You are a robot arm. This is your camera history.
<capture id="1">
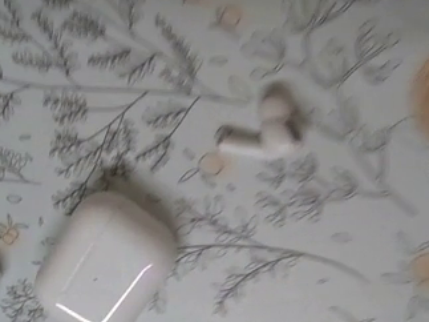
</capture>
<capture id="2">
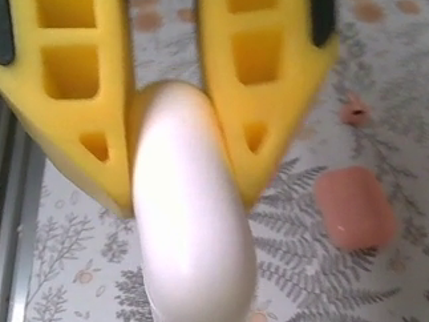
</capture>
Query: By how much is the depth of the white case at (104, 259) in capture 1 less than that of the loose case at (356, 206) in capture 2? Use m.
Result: 0.135m
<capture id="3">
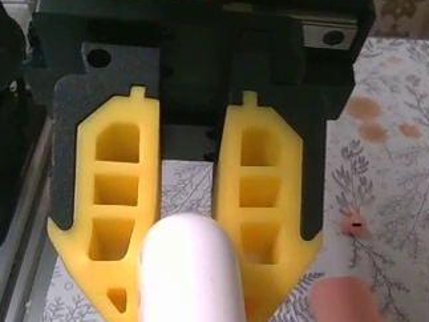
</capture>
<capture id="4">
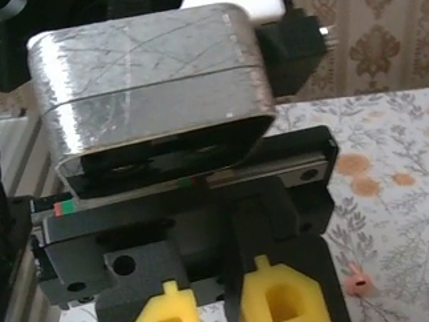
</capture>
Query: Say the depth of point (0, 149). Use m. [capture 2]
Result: roughly 0.405m
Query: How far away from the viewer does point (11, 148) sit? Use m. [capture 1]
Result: roughly 0.218m
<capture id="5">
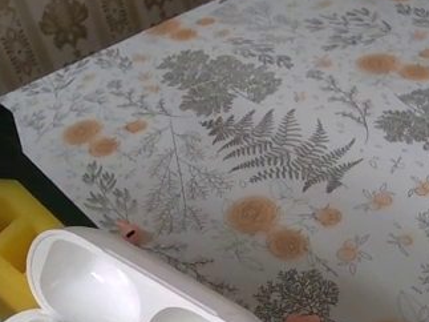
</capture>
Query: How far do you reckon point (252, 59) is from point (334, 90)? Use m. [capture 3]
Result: roughly 0.036m
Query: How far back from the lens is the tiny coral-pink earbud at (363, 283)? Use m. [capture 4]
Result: roughly 0.389m
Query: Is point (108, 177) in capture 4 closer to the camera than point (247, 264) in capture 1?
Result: yes
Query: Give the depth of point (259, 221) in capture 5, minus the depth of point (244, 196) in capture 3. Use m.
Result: 0.257m
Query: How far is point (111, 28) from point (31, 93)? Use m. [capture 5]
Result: roughly 0.190m
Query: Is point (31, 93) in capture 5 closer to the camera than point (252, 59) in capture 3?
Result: no
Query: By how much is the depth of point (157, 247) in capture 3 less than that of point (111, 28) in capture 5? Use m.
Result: 0.639m
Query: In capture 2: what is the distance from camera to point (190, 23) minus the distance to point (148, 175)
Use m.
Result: roughly 0.387m
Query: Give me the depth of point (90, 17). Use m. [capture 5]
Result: roughly 0.726m
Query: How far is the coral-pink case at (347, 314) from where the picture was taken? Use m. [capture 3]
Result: roughly 0.345m
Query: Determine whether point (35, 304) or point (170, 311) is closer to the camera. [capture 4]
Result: point (170, 311)
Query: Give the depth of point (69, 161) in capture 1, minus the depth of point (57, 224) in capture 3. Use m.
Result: 0.090m
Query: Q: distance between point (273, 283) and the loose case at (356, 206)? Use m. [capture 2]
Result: roughly 0.074m
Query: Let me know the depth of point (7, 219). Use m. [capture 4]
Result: roughly 0.459m
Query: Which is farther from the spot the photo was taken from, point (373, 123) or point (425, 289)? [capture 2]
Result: point (373, 123)
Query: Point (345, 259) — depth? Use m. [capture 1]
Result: roughly 0.203m
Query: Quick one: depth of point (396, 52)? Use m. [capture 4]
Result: roughly 0.715m
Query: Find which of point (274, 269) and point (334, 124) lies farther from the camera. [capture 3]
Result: point (334, 124)
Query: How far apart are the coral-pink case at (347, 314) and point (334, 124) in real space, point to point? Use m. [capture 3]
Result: roughly 0.235m
